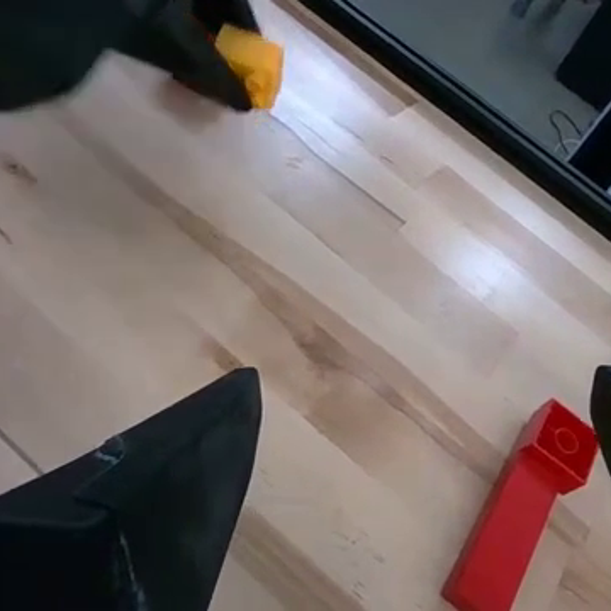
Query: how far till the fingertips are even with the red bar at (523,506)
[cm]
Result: ~10.4 cm.
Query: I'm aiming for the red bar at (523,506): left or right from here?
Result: Right.
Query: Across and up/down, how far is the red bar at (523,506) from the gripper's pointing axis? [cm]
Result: Right 5.0 cm; down 11.8 cm.
